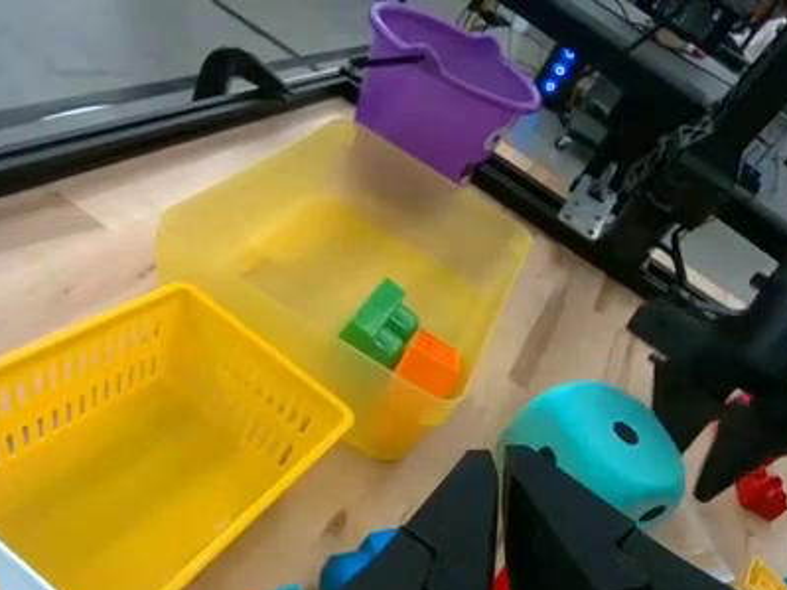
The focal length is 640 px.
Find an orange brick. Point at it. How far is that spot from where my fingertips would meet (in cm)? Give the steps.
Where the fingertips would meet: pixel (498, 473), depth ≈ 11.0 cm
Orange brick: pixel (427, 368), depth ≈ 35.5 cm
Forward = object depth − fingertip depth = 35.5 − 11.0 = 24.5 cm
Right of the fingertips ≈ -1.7 cm
Down from the fingertips ≈ -1.6 cm
Straight-line distance = √(forward² + right² + down²) = √(24.5² + (-1.7)² + (-1.6)²) = 24.6 cm
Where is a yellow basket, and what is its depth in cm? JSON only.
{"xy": [121, 441], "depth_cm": 30.7}
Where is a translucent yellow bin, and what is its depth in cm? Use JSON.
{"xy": [340, 218], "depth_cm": 54.0}
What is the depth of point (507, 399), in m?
0.470
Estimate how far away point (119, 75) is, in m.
2.372
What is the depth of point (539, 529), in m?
0.078
